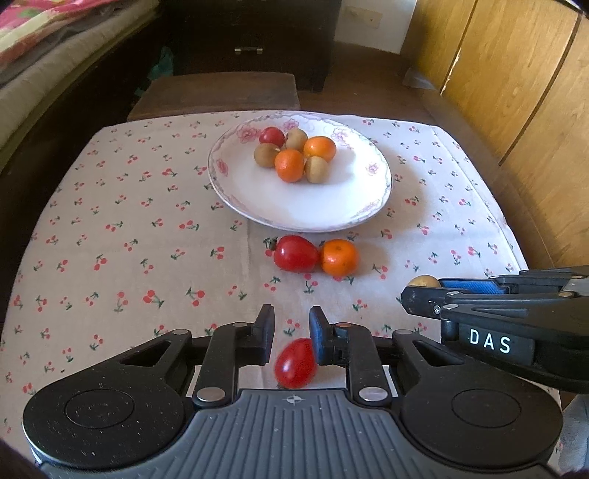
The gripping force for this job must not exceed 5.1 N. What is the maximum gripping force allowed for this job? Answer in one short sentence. The maximum gripping force is 5.1 N.
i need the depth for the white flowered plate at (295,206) roughly 26.7 centimetres
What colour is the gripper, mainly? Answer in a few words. Mostly black
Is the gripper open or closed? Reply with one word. Open
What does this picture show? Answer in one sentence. A black robotic gripper reaches over a table with a patterned cloth, where small round fruits or vegetables lie both in an oval dish and on the cloth.
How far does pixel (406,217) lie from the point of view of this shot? roughly 28.1 centimetres
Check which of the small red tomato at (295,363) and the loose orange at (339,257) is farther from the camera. the loose orange
